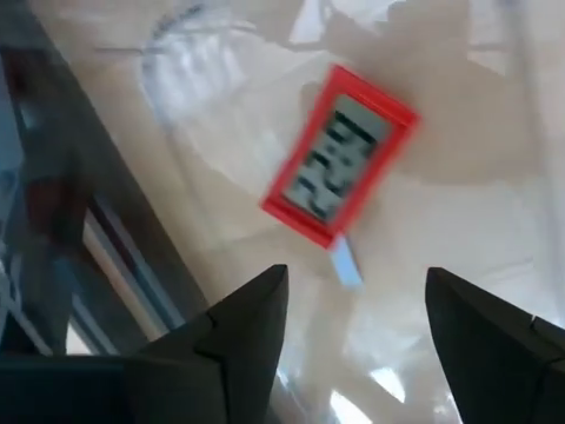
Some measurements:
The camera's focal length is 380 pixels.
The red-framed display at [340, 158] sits 0.14 m from the camera.
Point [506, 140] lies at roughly 0.13 m from the camera.
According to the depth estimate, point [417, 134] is 0.14 m from the camera.
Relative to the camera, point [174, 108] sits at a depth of 0.17 m.
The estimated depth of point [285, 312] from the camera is 0.10 m.
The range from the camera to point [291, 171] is 0.15 m.
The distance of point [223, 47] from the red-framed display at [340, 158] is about 0.06 m.
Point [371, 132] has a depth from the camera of 0.13 m.
